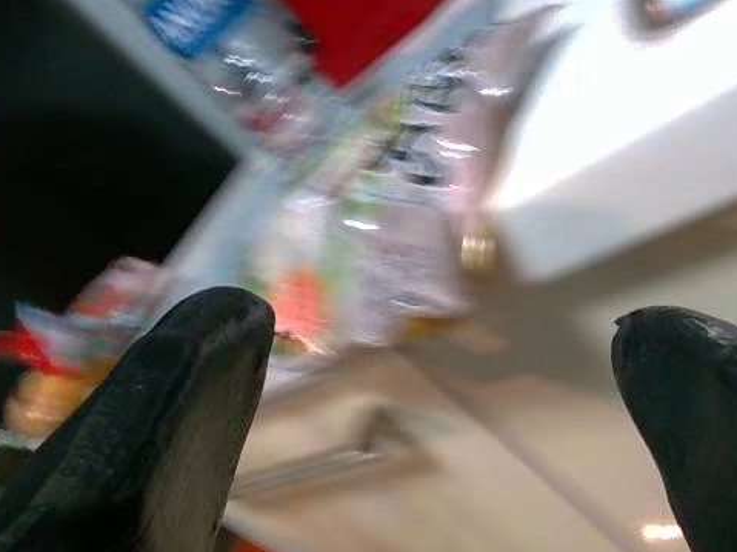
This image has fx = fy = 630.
In this image, is the surface at (403, 397) over 0.2 m away from the camera? Reply YES or NO. YES
What is the depth value of the surface at (306, 271)? 0.225 m
The surface at (436, 385) to the surface at (719, 139), how far? 0.161 m
